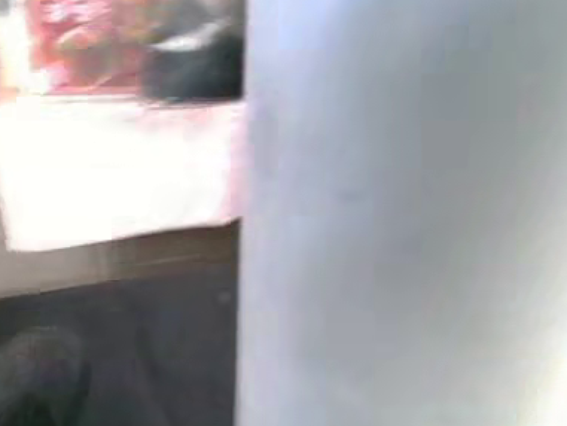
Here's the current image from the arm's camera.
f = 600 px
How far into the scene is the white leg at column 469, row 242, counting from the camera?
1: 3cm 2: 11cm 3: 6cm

3: 6cm

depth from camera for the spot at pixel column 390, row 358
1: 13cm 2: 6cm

2: 6cm

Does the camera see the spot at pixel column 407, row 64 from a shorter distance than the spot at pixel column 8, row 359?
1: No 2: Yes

2: Yes

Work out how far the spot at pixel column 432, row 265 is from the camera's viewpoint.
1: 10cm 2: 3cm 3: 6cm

3: 6cm

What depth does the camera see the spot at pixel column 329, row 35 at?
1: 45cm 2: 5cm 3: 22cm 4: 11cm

2: 5cm

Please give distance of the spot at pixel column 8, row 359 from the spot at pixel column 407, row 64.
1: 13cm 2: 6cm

2: 6cm

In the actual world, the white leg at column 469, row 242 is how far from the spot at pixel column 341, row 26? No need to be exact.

2cm

